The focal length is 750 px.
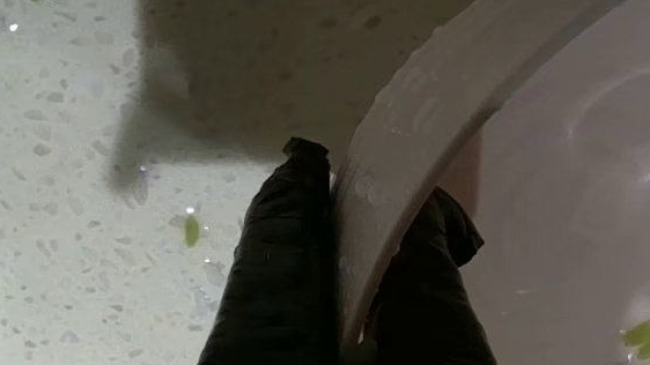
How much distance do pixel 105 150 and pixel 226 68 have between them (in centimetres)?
3.8

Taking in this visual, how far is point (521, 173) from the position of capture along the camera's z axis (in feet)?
0.539

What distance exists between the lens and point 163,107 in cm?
19.3

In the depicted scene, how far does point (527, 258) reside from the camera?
0.562 ft

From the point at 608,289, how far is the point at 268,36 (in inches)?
4.03

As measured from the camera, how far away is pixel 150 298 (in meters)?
0.212

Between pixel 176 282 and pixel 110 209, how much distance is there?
0.095ft

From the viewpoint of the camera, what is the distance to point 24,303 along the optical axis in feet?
0.674

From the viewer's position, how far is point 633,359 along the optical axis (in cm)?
18.7

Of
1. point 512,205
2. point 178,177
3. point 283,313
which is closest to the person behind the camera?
point 283,313

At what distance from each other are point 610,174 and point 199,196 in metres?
0.103

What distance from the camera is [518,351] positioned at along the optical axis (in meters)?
0.179

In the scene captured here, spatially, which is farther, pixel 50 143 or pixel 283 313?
pixel 50 143

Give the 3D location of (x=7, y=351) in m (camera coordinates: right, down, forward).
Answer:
(-0.094, 0.050, 0.210)

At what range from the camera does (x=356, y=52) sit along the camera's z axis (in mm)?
197

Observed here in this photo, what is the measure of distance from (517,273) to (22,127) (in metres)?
0.127

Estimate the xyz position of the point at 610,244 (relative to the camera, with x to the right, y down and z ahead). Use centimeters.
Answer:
(6.4, 1.4, 17.5)

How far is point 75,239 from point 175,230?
0.090ft

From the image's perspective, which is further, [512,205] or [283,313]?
[512,205]

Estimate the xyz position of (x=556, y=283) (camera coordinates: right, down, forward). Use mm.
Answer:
(53, 23, 175)

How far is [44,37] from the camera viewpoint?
0.182m

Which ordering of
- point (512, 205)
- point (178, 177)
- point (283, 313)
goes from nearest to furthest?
point (283, 313) < point (512, 205) < point (178, 177)
